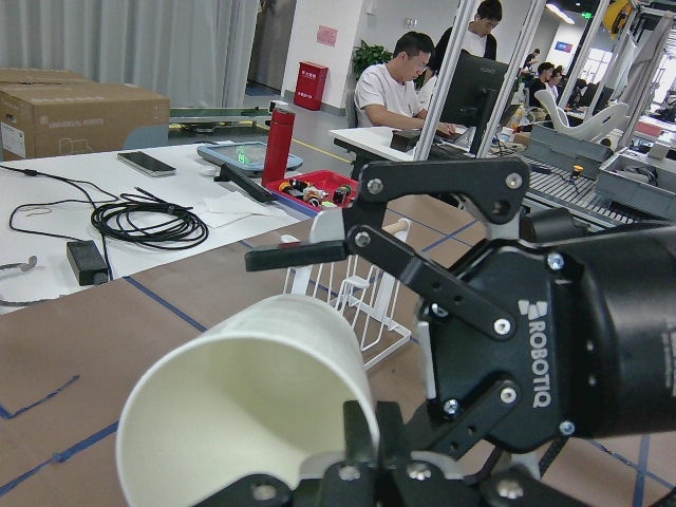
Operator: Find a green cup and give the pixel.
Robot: no green cup in this image
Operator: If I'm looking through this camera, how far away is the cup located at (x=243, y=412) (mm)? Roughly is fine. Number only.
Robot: 206
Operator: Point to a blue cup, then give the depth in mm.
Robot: not found
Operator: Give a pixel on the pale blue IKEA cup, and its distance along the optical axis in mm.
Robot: pale blue IKEA cup not visible
